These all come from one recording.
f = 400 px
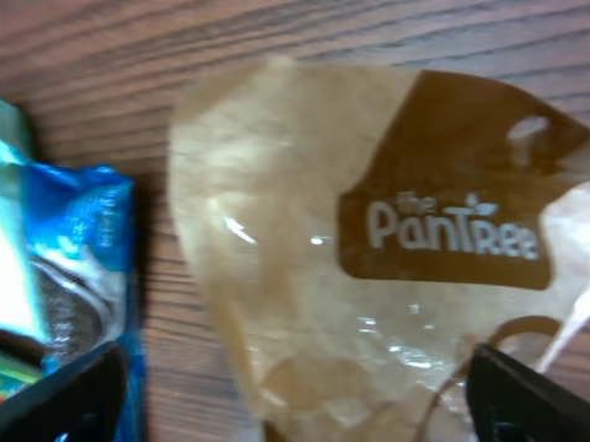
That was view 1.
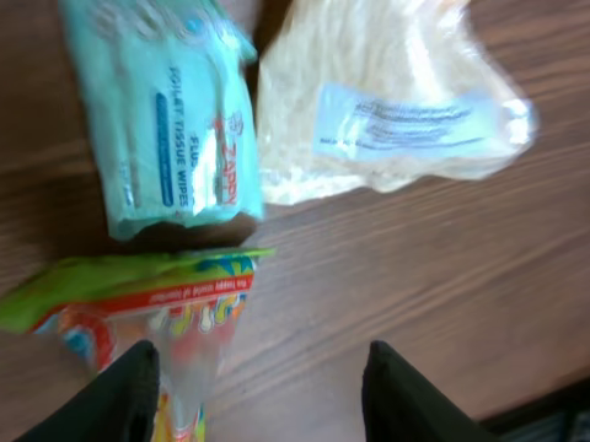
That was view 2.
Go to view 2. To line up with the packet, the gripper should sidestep left.
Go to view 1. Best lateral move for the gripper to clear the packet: left.
